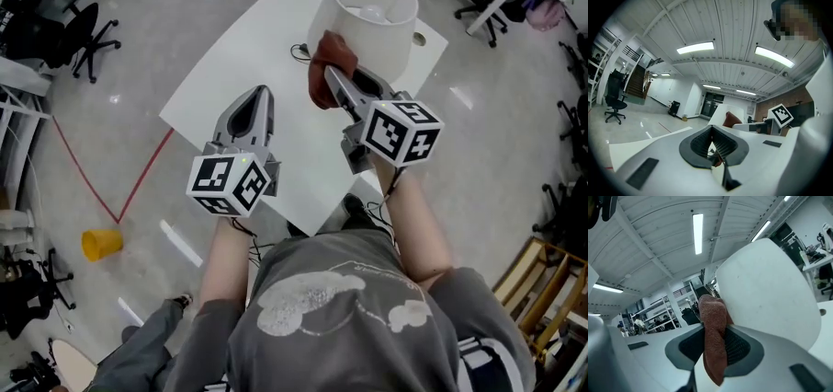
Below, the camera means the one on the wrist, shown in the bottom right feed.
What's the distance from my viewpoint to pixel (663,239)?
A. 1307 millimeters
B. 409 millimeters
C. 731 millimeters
A.
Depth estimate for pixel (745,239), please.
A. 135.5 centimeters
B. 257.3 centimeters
B.
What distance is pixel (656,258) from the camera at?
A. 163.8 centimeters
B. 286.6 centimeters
A.
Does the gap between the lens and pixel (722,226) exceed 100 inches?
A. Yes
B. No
B.
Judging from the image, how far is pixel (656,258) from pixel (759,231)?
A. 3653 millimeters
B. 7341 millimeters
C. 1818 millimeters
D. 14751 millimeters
A.
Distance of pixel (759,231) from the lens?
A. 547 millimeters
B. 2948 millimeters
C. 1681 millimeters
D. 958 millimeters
C.
